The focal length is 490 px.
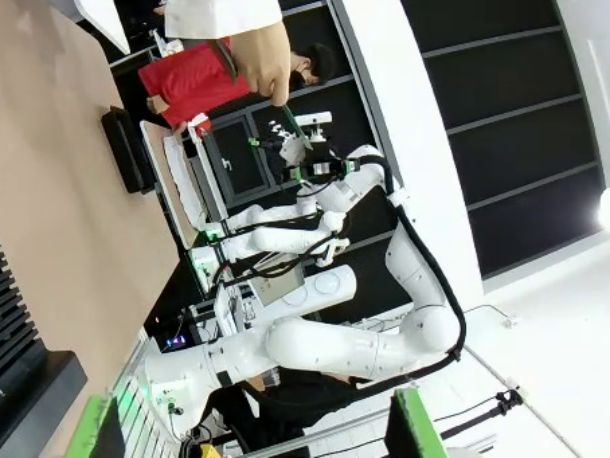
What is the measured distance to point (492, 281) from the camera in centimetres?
546.6

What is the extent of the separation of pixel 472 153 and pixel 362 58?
5.290ft

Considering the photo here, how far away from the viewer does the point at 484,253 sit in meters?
5.444

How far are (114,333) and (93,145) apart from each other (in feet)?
1.172

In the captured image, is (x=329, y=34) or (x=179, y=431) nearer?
(x=179, y=431)

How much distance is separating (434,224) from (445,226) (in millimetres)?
132

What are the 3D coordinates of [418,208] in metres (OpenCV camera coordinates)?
(1.197, -0.220, 5.047)

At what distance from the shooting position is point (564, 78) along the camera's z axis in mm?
5180

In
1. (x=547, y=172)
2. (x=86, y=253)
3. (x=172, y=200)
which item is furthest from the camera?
(x=547, y=172)

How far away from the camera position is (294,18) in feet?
15.417

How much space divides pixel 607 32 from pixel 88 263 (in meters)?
5.789

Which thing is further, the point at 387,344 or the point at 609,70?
the point at 609,70

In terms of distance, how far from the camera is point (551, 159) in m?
5.346

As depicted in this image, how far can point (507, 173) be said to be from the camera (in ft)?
17.388

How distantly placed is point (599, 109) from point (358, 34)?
3.146 m

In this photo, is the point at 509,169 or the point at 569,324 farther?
the point at 509,169

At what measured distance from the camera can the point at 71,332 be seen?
46.1cm

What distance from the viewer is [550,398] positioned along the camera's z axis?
3.348 metres

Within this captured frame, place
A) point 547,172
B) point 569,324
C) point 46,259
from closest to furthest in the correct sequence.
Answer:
point 46,259 → point 569,324 → point 547,172

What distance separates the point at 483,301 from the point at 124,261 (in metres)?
5.249

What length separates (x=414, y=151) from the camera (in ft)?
16.170

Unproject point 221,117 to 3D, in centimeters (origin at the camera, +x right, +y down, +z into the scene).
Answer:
(-86.2, -117.7, 496.9)

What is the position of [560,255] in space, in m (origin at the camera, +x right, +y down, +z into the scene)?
(3.191, 0.281, 5.495)
